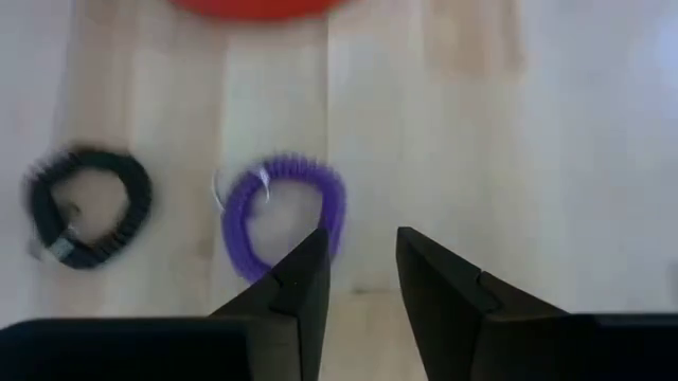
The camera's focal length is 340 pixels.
Operator: How far is the spot at pixel (387, 250) from where the picture was taken?
A. 135 mm
B. 68 mm
Robot: A
Operator: How far is the spot at pixel (388, 111) from me, looking through this camera?
A. 86 mm
B. 147 mm
Robot: B
Operator: Is the spot at pixel (553, 307) or the spot at pixel (289, 28) the nearer one?
A. the spot at pixel (289, 28)
B. the spot at pixel (553, 307)
Robot: B
Operator: Using depth, how far is the spot at pixel (388, 111) from the spot at pixel (301, 364)?
A. 435 mm
B. 275 mm
C. 174 mm
D. 110 mm
Robot: D
Operator: Guess how far the spot at pixel (301, 364) is from the lens.
A. 26 mm
B. 62 mm
C. 40 mm
D. 17 mm
Robot: B
Operator: Depth of the spot at pixel (129, 51) from the viewer?
A. 250 mm
B. 159 mm
C. 101 mm
Robot: B
Operator: Between the spot at pixel (289, 28) and the spot at pixel (129, 51), how far is it?
A. 137 mm
B. 76 mm
Robot: B
Operator: Now find how far the spot at pixel (462, 68) is from the spot at pixel (553, 307).
A. 55 mm
B. 116 mm
Robot: B
